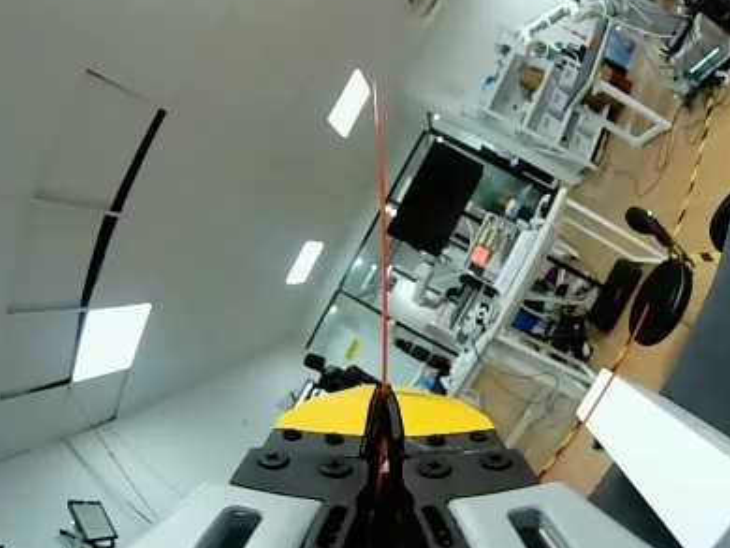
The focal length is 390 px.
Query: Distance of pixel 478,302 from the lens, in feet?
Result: 10.1
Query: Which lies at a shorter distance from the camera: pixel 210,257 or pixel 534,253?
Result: pixel 534,253
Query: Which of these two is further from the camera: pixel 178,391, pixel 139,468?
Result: pixel 178,391
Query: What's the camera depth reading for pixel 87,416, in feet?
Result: 7.4
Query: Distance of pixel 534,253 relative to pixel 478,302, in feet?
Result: 4.7
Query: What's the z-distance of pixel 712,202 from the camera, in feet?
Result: 4.5
